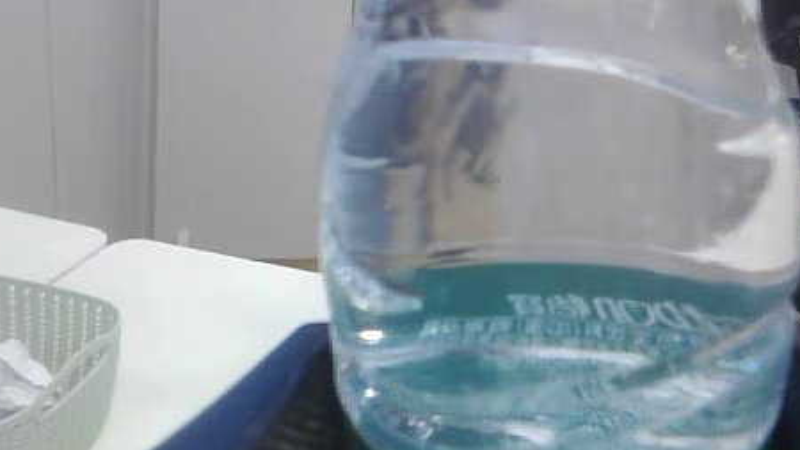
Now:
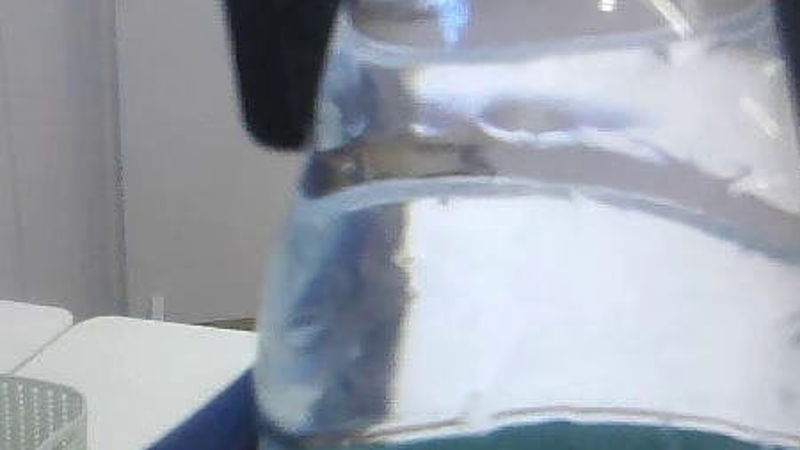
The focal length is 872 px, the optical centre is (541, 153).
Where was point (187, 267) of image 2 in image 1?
[214, 204]
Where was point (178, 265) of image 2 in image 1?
[206, 201]
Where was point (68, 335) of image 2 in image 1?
[102, 254]
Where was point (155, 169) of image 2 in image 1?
[189, 105]
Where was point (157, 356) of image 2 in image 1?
[187, 281]
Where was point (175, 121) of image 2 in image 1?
[210, 58]
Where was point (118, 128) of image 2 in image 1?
[155, 61]
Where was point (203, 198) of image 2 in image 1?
[234, 136]
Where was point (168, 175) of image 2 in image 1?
[200, 111]
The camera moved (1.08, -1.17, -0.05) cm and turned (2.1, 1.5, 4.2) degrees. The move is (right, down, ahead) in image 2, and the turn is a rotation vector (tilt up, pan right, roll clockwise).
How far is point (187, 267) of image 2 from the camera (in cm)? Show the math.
In image 1: (214, 204)
Lens distortion: small
Without the rotation = (214, 204) rotated by (-2.1, -1.5, -4.2) degrees = (192, 262)
Parallax in x = 192 - 187 = 5 px, too small to triangulate
Estimated depth ≈ 190.4 cm
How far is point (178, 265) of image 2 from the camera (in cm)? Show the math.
In image 1: (206, 201)
Lens distortion: small
Without the rotation = (206, 201) rotated by (-2.1, -1.5, -4.2) degrees = (184, 259)
Parallax in x = 184 - 178 = 6 px, too small to triangulate
Estimated depth ≈ 189.6 cm
